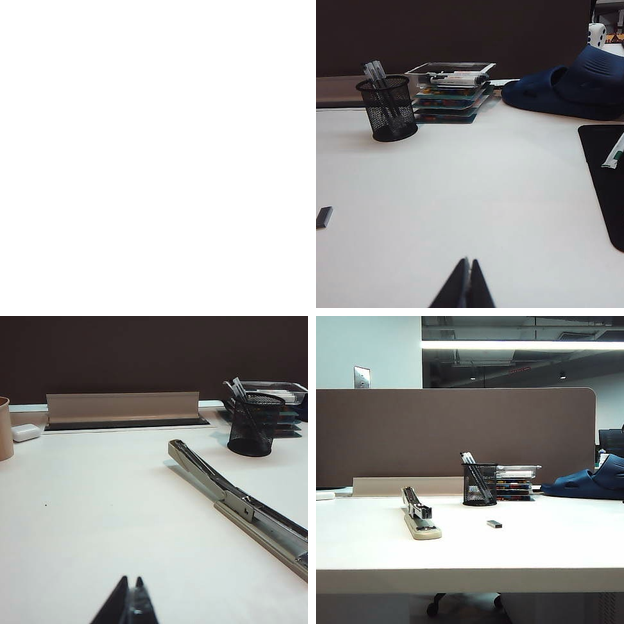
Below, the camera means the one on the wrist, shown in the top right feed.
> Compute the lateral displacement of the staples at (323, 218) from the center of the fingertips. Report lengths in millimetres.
left 203 mm
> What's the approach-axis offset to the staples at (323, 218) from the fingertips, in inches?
8 in
